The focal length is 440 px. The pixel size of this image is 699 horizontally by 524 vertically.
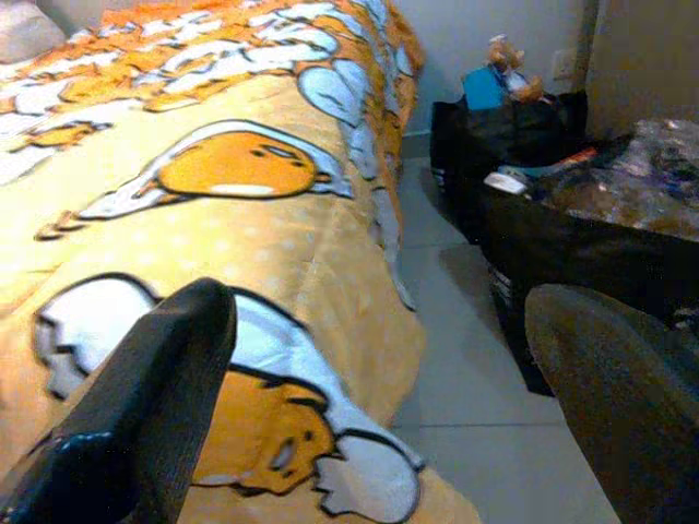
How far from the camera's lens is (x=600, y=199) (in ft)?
2.467

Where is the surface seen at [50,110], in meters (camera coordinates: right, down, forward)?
(-0.434, -0.216, 0.651)

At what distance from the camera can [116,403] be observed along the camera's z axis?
2.34 inches

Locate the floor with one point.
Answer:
(459,306)

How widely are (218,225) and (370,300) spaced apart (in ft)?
0.523

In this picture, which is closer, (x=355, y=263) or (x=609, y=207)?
(x=355, y=263)

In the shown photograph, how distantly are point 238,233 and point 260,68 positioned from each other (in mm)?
349

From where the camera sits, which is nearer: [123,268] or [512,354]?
[123,268]

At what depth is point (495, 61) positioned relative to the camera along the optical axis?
3.652ft

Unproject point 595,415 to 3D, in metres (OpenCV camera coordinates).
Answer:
(0.045, 0.028, 0.080)

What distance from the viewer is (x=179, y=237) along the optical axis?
0.318 meters

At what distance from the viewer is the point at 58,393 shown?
27.3cm

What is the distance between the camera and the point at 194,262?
305 millimetres

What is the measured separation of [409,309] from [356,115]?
0.932 ft

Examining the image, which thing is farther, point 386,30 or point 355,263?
point 386,30

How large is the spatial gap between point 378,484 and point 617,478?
10.69 inches

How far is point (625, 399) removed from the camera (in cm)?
7.2

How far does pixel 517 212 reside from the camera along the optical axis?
808 millimetres
